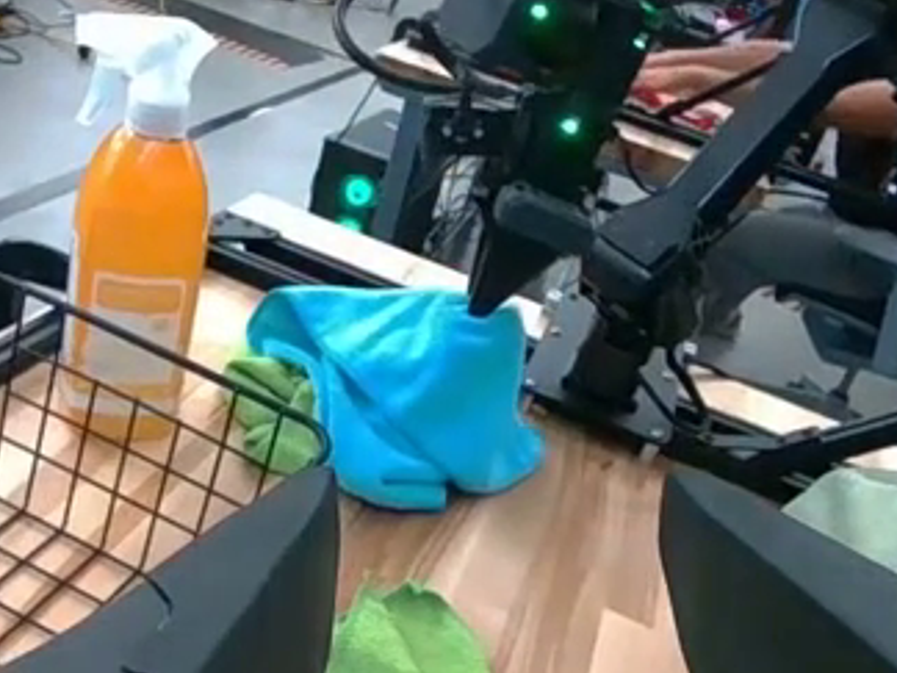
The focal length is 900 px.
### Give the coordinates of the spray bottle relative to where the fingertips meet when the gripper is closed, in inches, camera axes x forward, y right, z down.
(15.2, -6.6, -4.6)

